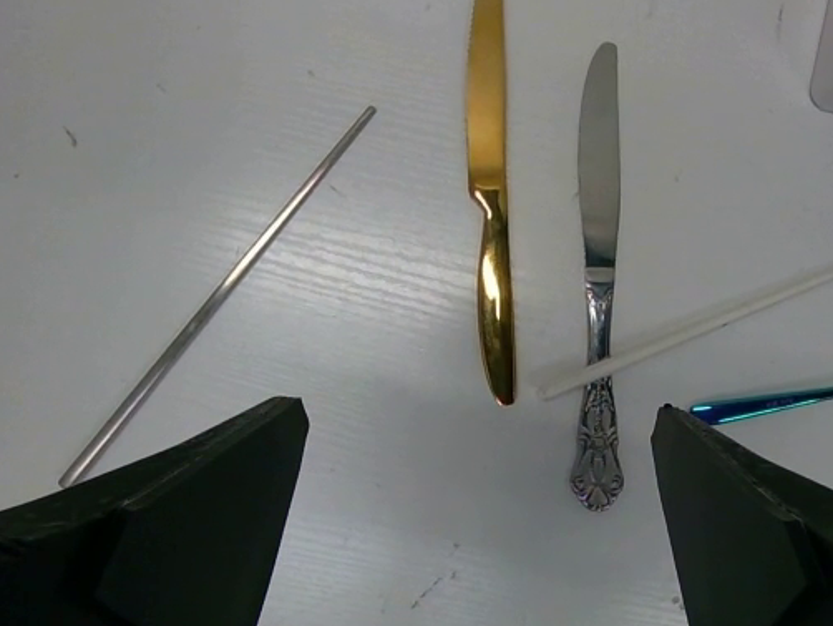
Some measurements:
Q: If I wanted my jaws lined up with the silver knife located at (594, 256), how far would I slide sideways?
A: right by 51 millimetres
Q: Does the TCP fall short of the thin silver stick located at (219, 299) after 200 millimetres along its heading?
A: nope
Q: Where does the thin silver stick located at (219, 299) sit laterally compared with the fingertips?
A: left by 130 millimetres
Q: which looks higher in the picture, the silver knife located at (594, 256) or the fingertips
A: the silver knife located at (594, 256)
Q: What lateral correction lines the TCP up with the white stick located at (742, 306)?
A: right by 125 millimetres
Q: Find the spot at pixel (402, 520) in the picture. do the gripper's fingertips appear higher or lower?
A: higher
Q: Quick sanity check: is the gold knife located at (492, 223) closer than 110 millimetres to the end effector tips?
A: nope
